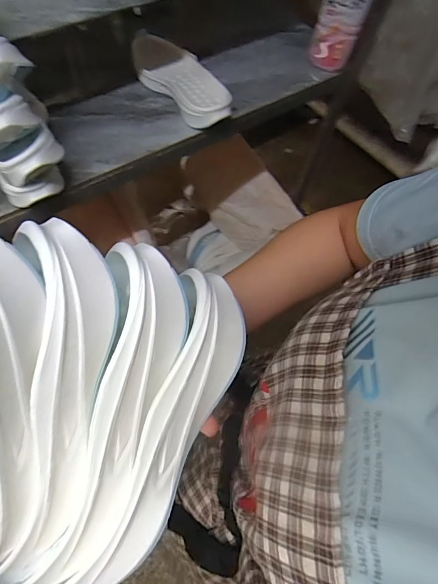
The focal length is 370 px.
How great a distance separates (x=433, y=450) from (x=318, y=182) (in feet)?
5.976

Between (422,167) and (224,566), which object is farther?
(422,167)

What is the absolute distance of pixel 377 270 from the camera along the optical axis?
26.8 cm

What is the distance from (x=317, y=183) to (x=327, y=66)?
1.192 metres

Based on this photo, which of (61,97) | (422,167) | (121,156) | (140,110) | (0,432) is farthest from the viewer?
(422,167)

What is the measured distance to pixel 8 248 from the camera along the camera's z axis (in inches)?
7.49

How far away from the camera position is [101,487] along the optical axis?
0.246 m

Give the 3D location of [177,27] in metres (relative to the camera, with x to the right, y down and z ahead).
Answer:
(-0.090, -0.580, 0.765)

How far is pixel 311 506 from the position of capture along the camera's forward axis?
8.27 inches

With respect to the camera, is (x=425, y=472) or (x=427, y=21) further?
(x=427, y=21)

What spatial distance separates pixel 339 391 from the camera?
22.4 cm

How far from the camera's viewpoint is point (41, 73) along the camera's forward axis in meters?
0.825

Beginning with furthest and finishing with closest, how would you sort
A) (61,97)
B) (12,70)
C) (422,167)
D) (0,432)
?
(422,167), (61,97), (12,70), (0,432)

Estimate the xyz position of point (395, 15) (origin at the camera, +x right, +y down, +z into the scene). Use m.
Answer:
(0.319, -0.500, 0.648)

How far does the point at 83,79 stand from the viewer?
0.848m

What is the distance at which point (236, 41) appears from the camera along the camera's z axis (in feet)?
2.560

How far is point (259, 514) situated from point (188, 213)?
4.199 feet

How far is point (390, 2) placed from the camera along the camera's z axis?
2.037 ft

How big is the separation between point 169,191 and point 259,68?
26.62 inches

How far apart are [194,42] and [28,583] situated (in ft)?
3.017

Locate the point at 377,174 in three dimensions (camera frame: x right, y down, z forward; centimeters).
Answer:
(75.4, -56.6, 177.4)

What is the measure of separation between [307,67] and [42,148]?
0.554m

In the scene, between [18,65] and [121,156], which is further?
[121,156]
